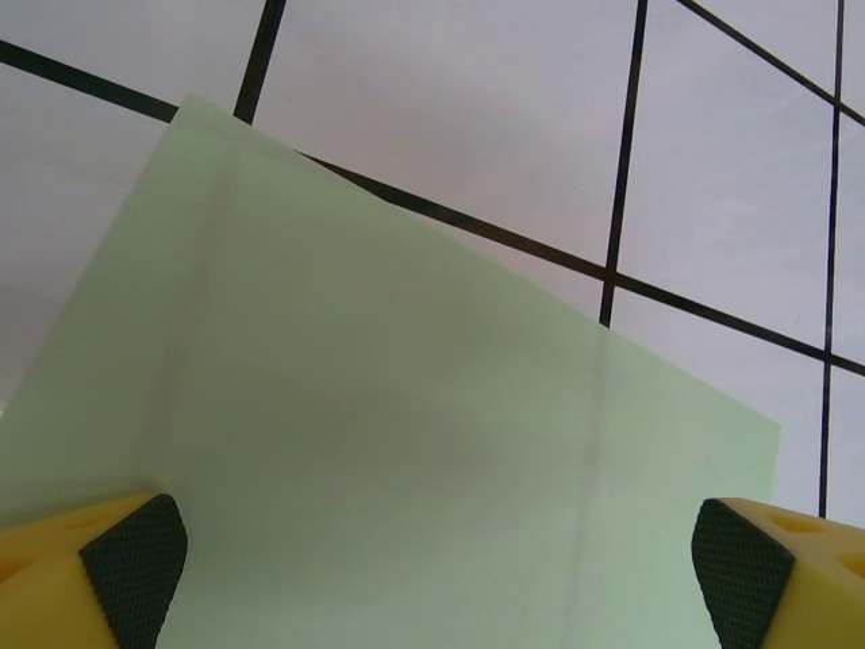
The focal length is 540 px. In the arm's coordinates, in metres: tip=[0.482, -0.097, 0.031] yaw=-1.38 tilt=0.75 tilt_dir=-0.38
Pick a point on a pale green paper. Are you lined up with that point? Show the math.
Pale green paper: at (410, 453)
Where the gripper would land if it went straight down: (390, 502)
Gap right in the image ≈ 0.004 m
Gap up in the image ≈ 0.010 m
Image right, in the arm's axes = (cos(yaw), sin(yaw)) = (cos(-1.38), sin(-1.38)) = (0.190, -0.982)
Image up, in the arm's axes = (-sin(yaw), cos(yaw)) = (0.982, 0.190)
Move = gap right · image right + gap up · image up = 0.004 · (0.190, -0.982) + 0.010 · (0.982, 0.190) = (0.011, -0.002) m
Target = tip + move = (0.482, -0.097) + (0.011, -0.002) = (0.493, -0.099) m
Distance to move = √(0.011² + (-0.002)²) = 0.011 m
Lined up (within 0.02 m)? 0.011 < 0.02, so yes
